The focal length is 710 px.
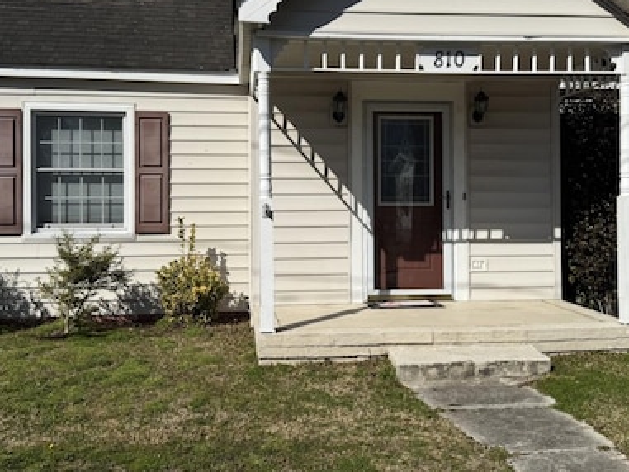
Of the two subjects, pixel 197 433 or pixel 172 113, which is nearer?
pixel 197 433

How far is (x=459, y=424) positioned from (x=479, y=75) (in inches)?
135

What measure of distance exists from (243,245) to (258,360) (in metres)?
2.55

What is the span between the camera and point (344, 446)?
427cm

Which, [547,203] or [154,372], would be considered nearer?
[154,372]

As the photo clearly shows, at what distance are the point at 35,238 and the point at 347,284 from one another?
3514 millimetres

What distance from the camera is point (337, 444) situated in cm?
430

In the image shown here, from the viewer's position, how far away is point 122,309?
8.24 m

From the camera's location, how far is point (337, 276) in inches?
305

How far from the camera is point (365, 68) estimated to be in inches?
272

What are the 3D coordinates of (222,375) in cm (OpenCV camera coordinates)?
(-74, 112, 584)

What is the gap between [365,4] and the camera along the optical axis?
20.2 feet

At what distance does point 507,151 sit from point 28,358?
5314mm

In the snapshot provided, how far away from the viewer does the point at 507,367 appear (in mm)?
5811

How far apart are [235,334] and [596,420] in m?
3.76

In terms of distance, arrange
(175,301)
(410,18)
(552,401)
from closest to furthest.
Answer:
(552,401) → (410,18) → (175,301)

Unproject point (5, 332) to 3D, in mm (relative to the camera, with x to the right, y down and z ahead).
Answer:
(-3268, 1015, 7720)

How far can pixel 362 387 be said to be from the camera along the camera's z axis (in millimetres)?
5502

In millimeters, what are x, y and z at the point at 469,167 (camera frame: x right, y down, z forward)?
(1719, -760, 7838)

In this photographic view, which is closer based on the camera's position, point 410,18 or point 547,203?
point 410,18

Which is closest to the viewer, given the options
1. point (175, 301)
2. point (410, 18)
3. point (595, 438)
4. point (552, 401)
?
point (595, 438)

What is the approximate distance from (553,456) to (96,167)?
600cm

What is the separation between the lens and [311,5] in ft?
20.0
